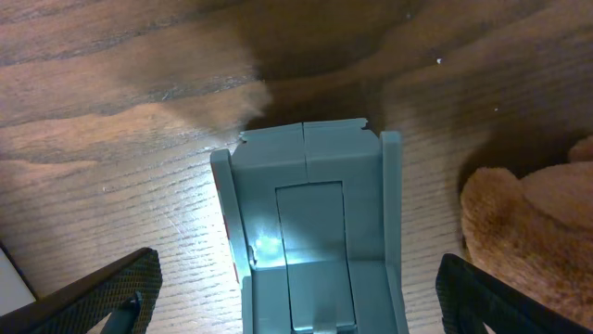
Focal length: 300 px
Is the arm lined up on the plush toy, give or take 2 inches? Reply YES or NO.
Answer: NO
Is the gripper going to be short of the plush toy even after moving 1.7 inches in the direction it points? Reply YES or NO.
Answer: NO
